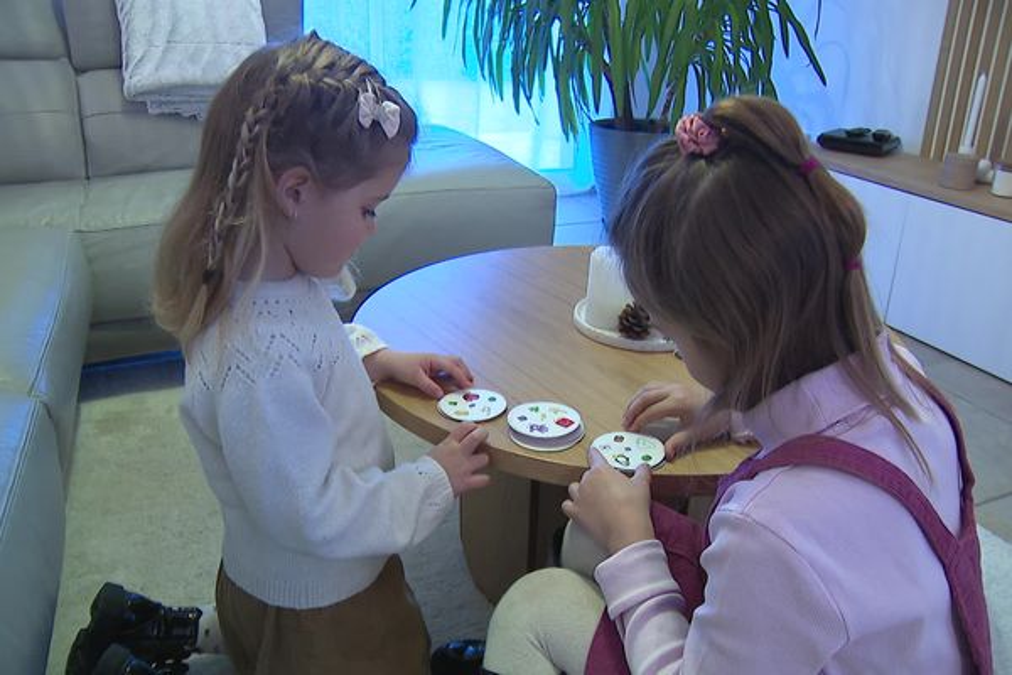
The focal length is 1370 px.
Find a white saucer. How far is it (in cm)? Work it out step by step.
Pixel: (618, 338)
Edge pixels: (574, 319), (677, 351)
Size in the image = sqrt((677 - 574)^2 + (351 - 319)^2) = 108 px
Actual size ≈ 15.9 cm
Depth = focal length * actual size / size in the image = 1370 * 15.9 / 108 = 201.7 cm
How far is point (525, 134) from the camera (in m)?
4.56
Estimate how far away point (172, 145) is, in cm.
314.6
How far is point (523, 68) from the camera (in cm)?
350.3
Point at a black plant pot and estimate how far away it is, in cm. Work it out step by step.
Pixel: (618, 156)
Edge pixels: (601, 216), (636, 120)
Size in the image = sqrt((636 - 601)^2 + (216 - 120)^2) = 102 px
Actual size ≈ 26.8 cm
Depth = focal length * actual size / size in the image = 1370 * 26.8 / 102 = 360.0 cm
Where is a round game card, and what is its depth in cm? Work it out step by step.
Pixel: (549, 442)
Edge pixels: (513, 441), (582, 439)
Size in the image = sqrt((582 - 513)^2 + (441 - 439)^2) = 69 px
Actual size ≈ 8.9 cm
Depth = focal length * actual size / size in the image = 1370 * 8.9 / 69 = 176.7 cm
